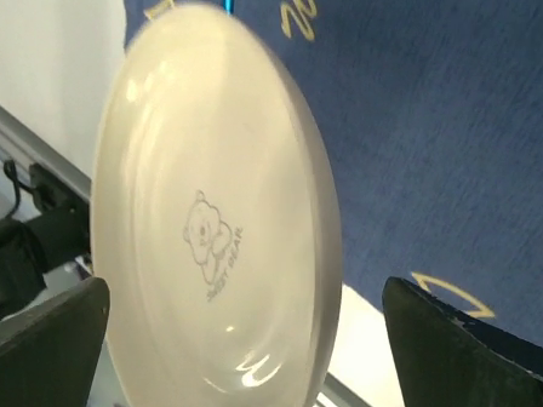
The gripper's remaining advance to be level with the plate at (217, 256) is 0.041 m.
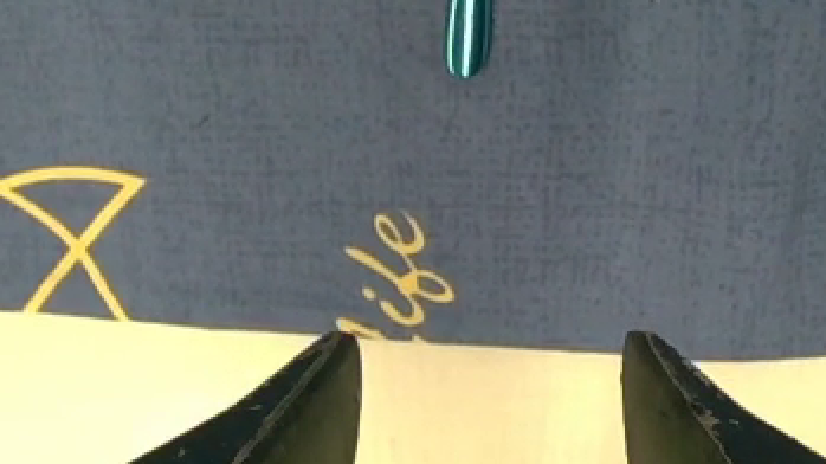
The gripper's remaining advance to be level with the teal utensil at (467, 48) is 0.106 m.
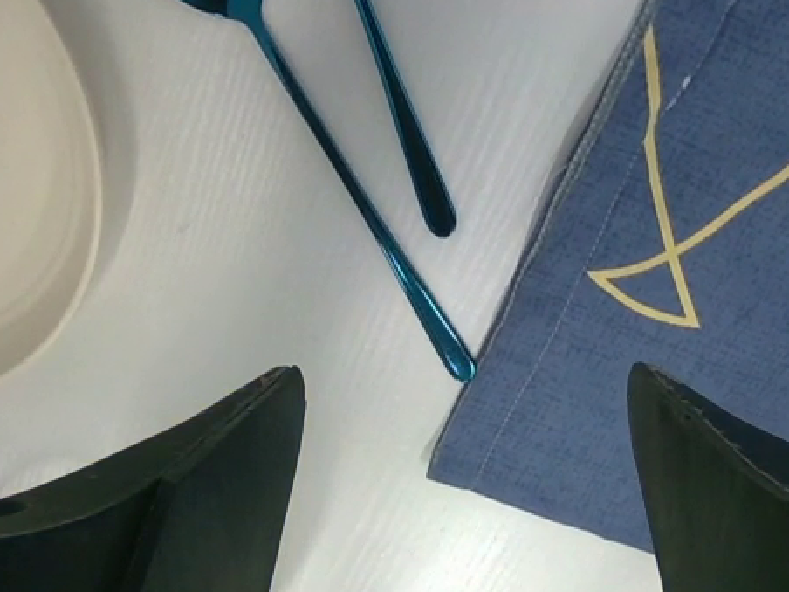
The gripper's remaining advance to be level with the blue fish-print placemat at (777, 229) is 0.100 m.
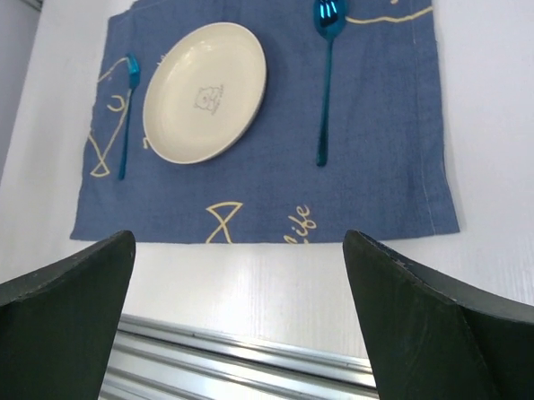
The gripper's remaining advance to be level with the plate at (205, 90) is 0.334 m.
